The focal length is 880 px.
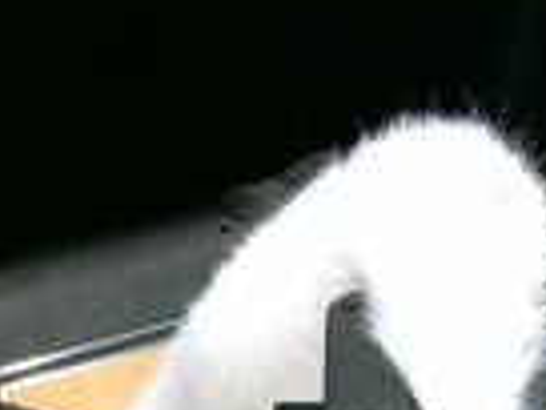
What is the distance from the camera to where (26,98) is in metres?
1.444

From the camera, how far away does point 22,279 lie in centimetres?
161.4

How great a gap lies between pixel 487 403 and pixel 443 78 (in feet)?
5.725

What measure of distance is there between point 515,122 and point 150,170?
0.654 metres

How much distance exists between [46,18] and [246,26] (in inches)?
13.09

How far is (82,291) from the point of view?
62.86 inches

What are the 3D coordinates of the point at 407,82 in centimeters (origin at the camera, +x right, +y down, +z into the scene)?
(27.1, -24.0, 174.8)

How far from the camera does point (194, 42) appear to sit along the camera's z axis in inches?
59.54

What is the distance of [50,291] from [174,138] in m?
0.351

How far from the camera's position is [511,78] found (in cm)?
142.6

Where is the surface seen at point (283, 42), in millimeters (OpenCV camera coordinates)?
(23, -282, 1582)

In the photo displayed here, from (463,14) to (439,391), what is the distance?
1687mm

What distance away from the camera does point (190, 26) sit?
1.494 m

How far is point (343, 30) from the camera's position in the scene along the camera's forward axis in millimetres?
1617

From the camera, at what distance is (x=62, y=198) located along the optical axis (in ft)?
5.186

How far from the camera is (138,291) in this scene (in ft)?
5.254

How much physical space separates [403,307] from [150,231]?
66.16 inches

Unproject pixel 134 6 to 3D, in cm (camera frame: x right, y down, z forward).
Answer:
(-21.0, -30.5, 143.1)
